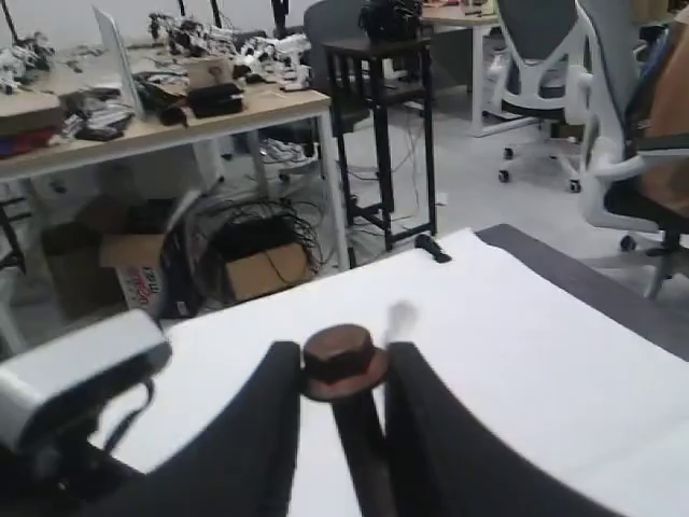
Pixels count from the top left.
> the depth at the spot at (x=377, y=21)?
2.06 m.
> Tell me how far into the scene the spot at (x=422, y=499) sits, measured from the camera.
0.08 m.
> Given the spot at (x=352, y=285) and the spot at (x=534, y=99), return the one closer to the camera.
The spot at (x=352, y=285).
> The spot at (x=453, y=207) — depth?
2.72 m.
> From where this photo was taken, how far away is the spot at (x=343, y=74)?
2.22 m.
> How much distance separates the camera from the spot at (x=476, y=101)?
3.59 m.
> Determine the distance from the spot at (x=343, y=74) to the spot at (x=377, y=21).
0.26 m.
> How far is the spot at (x=476, y=101) located from the spot at (x=453, y=207)?
1.20 m.
